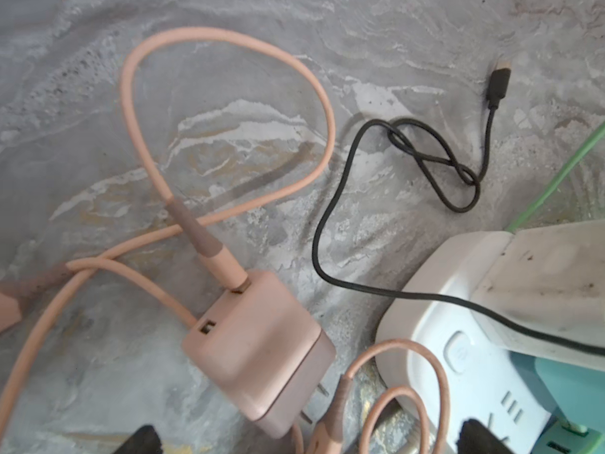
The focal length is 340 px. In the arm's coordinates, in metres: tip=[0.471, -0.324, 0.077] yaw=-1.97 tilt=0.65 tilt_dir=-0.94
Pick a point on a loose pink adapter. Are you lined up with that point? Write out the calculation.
Loose pink adapter: at (254, 350)
Going straight down, the gripper lands at: (276, 402)
Offset right in the image ≈ -0.008 m
Offset up in the image ≈ 0.018 m
Image right, in the arm's axes = (cos(yaw), sin(yaw)) = (cos(-1.97), sin(-1.97)) = (-0.389, -0.921)
Image up, in the arm's axes = (-sin(yaw), cos(yaw)) = (0.921, -0.389)
Move = offset right × image right + offset up × image up = -0.008 × (-0.389, -0.921) + 0.018 × (0.921, -0.389) = (0.020, 0.000) m
New position = tip + move = (0.471, -0.324) + (0.020, 0.000) = (0.491, -0.324) m
Length of the move = √(0.020² + 0.000²) = 0.02000 m
Lined up (within 0.02 m)? 0.02000 ≥ 0.02, so no
